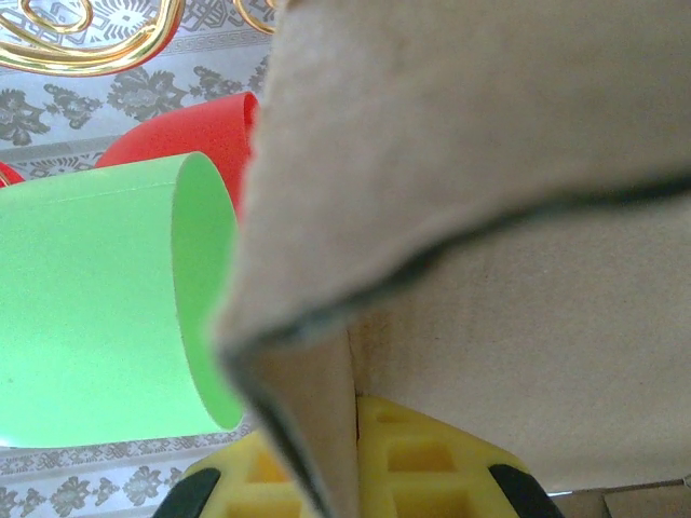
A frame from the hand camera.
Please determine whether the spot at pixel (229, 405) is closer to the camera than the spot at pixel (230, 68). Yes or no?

yes

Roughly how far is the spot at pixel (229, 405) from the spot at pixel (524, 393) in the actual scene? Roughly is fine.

89 mm

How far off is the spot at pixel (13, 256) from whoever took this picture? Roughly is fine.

93 mm

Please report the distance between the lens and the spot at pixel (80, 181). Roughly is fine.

105 mm

